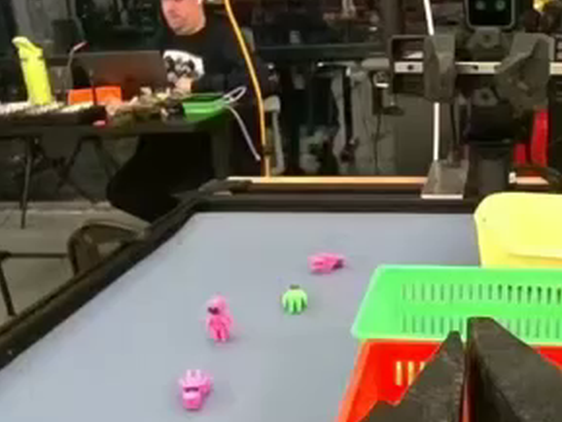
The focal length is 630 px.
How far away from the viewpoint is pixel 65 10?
12.534 ft

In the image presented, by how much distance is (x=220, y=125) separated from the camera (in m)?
2.35

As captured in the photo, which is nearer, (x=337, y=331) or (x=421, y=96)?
(x=337, y=331)

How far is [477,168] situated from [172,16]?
6.404ft

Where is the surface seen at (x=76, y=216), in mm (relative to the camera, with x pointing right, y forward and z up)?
(-1144, 3867, -41)

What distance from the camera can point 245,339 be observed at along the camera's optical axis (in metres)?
0.49

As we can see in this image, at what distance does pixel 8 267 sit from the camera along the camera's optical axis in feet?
10.52

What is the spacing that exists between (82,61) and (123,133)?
1.452 ft

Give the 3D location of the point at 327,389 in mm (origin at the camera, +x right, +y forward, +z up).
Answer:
(32, 416, -120)

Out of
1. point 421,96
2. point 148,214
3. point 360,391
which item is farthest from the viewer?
point 148,214

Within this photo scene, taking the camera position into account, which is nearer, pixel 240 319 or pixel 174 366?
pixel 174 366

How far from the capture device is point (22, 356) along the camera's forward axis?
50.6 centimetres

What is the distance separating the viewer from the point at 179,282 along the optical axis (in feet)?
2.01

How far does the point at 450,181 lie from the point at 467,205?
64 mm

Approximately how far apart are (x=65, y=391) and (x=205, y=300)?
151 mm

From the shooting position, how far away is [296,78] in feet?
11.30

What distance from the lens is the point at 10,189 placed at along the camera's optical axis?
3.94 meters

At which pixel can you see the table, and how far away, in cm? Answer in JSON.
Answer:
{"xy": [273, 306], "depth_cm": 54.6}
